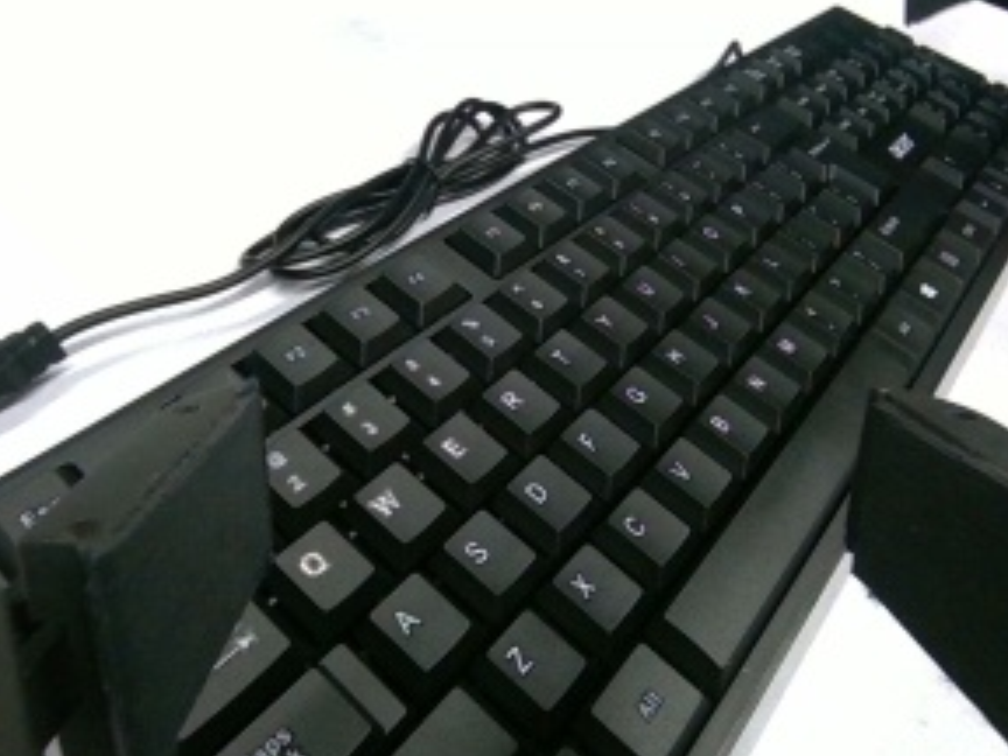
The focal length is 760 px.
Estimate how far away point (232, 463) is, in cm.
8.2
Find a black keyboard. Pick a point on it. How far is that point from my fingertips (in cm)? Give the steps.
Where the fingertips would meet: pixel (558, 427), depth ≈ 11.4 cm
Black keyboard: pixel (568, 390), depth ≈ 17.6 cm
Forward = object depth - fingertip depth = 17.6 - 11.4 = 6.2 cm
Right of the fingertips ≈ 0.8 cm
Down from the fingertips ≈ -0.5 cm
Distance = √(forward² + right² + down²) = √(6.2² + 0.8² + (-0.5)²) = 6.3 cm
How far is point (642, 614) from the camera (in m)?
0.15
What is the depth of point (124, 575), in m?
0.06
